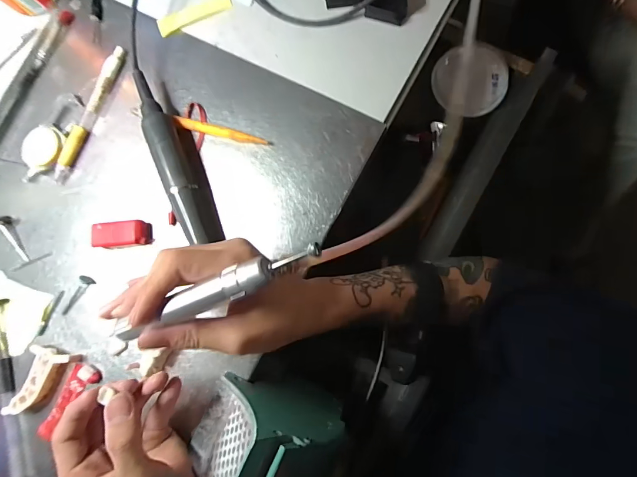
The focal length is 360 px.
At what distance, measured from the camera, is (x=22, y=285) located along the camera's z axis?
1.201 ft

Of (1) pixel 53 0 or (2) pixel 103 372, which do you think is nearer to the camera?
(2) pixel 103 372

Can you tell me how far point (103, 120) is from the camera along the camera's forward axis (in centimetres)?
36.7

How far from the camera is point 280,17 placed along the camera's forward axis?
345 millimetres

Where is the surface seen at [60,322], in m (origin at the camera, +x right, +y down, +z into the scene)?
(-0.230, 0.075, 0.345)

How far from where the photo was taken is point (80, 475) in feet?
0.858

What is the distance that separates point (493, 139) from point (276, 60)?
0.252 m

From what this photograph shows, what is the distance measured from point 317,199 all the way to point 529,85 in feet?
0.934

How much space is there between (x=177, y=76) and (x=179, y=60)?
0.018m

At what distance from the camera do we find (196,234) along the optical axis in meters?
0.310

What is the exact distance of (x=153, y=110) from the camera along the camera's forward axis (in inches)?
13.03

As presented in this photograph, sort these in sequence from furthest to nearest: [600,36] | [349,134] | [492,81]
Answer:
[600,36]
[492,81]
[349,134]

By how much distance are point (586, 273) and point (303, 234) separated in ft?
2.896

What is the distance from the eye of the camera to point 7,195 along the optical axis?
400mm

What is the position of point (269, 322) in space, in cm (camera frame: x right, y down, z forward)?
(-3.2, 5.5, 24.1)

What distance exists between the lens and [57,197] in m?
0.365

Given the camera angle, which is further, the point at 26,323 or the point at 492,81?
the point at 492,81

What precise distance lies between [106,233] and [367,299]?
23.3cm

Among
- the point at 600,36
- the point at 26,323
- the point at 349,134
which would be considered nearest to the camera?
the point at 349,134

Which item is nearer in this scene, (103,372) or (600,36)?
(103,372)

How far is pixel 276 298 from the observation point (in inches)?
9.49

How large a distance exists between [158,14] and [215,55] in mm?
77

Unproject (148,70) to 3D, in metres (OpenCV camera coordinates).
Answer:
(-0.160, -0.160, 0.359)
